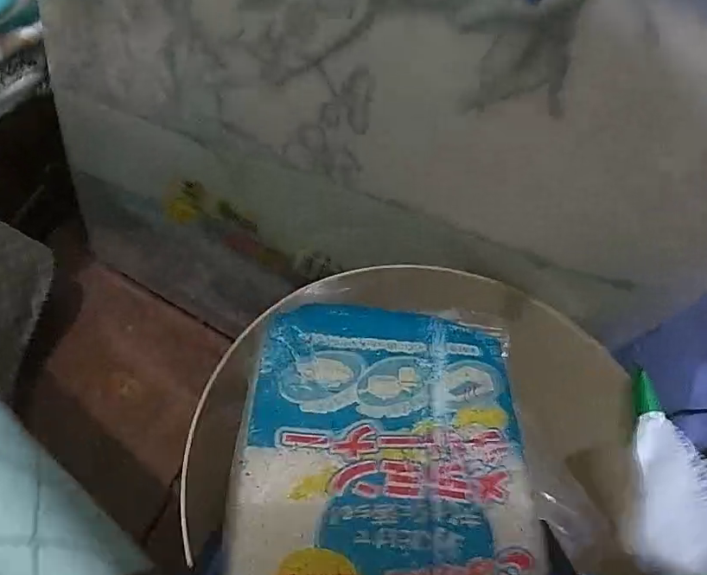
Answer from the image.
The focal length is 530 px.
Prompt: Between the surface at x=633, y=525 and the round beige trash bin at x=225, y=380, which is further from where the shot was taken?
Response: the round beige trash bin at x=225, y=380

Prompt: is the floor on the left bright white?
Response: No, it's reddish-brown.

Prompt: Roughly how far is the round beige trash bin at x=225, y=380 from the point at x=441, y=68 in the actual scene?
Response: approx. 0.131 meters

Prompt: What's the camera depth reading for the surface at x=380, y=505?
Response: approx. 0.091 meters

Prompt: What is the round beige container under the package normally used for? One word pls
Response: Trash

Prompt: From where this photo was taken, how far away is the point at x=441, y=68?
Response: approx. 0.176 meters

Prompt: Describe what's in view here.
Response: A plastic-wrapped package in blue and white with red Japanese lettering is held over a round beige container. Behind it is a pale panel with a faint plant pattern, and reddish-brown floor shows on the left. Something white and fluffy with a green tip is at the right edge.

